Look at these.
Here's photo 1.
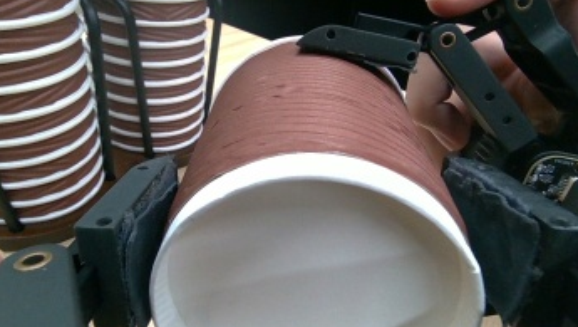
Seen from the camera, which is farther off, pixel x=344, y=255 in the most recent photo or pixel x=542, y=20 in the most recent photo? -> pixel x=542, y=20 in the most recent photo
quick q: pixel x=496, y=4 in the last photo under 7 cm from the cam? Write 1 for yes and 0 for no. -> 0
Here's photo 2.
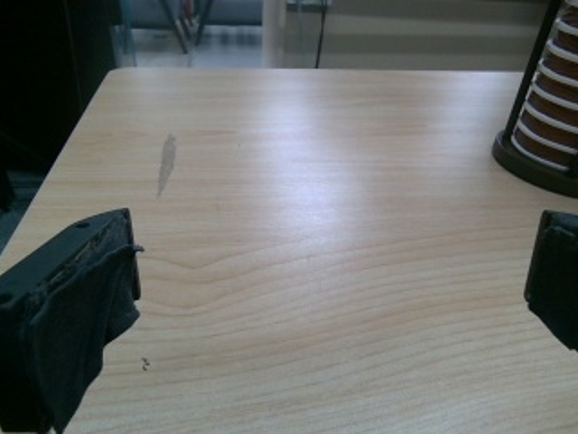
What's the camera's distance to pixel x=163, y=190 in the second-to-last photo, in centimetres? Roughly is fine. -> 9 cm
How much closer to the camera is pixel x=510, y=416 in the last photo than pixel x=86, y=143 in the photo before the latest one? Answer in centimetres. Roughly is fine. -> 7 cm
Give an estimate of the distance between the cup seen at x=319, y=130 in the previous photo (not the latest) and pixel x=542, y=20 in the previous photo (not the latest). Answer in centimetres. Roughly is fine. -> 8 cm
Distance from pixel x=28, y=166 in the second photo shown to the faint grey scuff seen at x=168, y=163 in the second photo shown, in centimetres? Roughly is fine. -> 131 cm
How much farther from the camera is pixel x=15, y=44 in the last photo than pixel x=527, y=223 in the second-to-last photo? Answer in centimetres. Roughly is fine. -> 105 cm
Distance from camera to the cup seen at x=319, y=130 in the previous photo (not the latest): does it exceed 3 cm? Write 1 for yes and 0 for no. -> 1
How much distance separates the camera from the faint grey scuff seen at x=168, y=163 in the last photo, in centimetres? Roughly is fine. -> 28 cm
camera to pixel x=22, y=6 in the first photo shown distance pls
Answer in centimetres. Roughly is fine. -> 15 cm
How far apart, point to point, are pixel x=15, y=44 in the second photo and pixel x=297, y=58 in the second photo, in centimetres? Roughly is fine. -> 96 cm
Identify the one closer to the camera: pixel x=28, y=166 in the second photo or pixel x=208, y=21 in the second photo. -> pixel x=28, y=166 in the second photo
